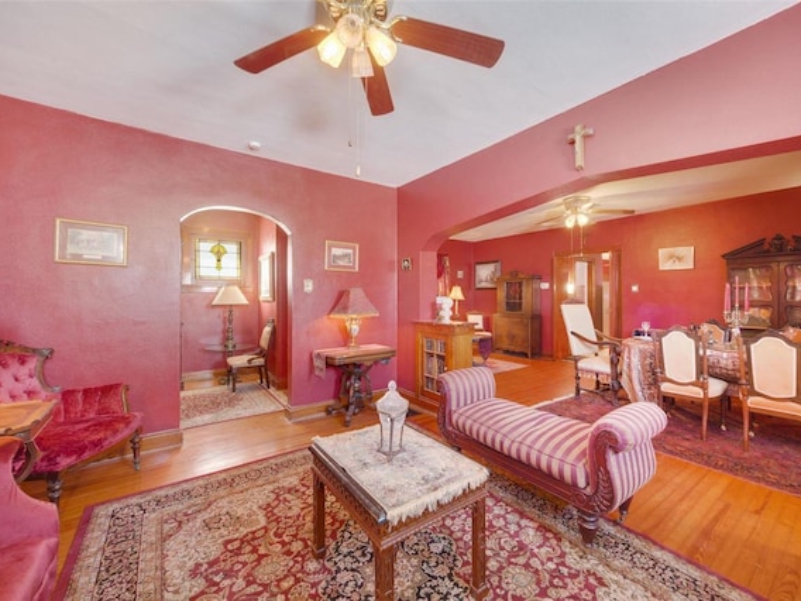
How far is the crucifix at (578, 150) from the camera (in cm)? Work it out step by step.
Edges: (587, 127), (575, 170)
Actual span ~ 32.6 cm
Apparent span = sqrt((587 - 575)**2 + (170 - 127)**2) = 45 px
Focal length ~ 340 px
Depth = focal length * actual span / apparent span = 340 * 32.6 / 45 = 246.3 cm
